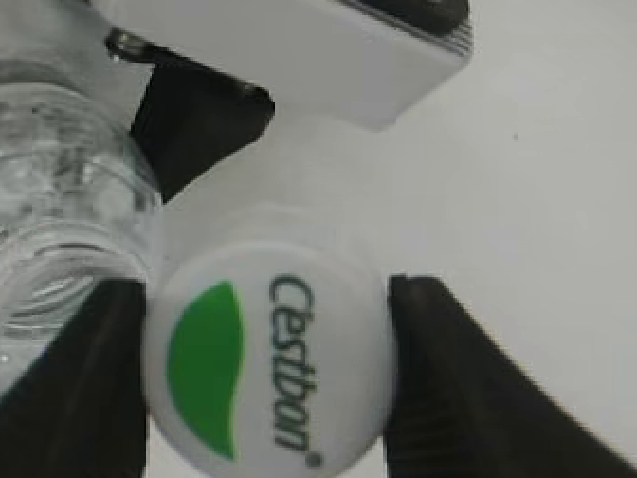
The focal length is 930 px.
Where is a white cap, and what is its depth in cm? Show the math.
Pixel: (268, 330)
Endpoints: (183, 263), (364, 453)
Apparent span = sqrt((364 - 183)^2 + (453 - 263)^2) = 262 px
True span ≈ 2.8 cm
Depth = focal length * true span / apparent span = 930 * 2.8 / 262 = 9.9 cm
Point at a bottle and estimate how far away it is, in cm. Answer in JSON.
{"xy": [29, 202], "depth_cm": 18.8}
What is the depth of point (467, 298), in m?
0.374
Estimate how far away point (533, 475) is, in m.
0.076
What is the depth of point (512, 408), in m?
0.086
